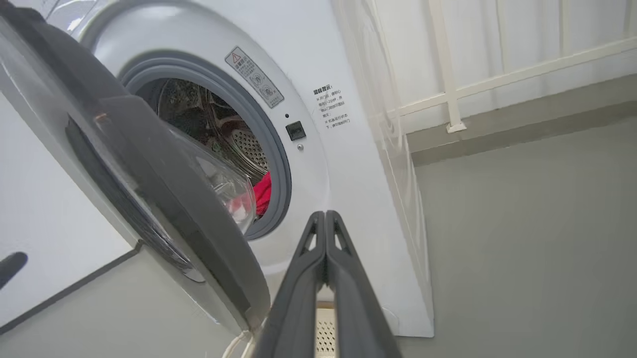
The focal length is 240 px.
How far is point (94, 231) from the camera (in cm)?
147.8
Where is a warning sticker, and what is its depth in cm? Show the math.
Position in the image: (237, 58)
Opposite edges: (231, 52), (279, 102)
Size in pixels = √((279 − 231)² + (102 − 52)²) = 69 px
Actual size ≈ 8.1 cm
Depth = focal length × actual size ÷ size in pixels = 240 × 8.1 ÷ 69 = 28.2 cm
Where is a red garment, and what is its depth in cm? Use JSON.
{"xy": [262, 192], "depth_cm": 47.5}
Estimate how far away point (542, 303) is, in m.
0.449
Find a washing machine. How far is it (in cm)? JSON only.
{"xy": [253, 95], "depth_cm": 31.4}
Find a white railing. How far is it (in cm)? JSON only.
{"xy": [571, 58], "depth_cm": 83.1}
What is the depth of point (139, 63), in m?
0.334
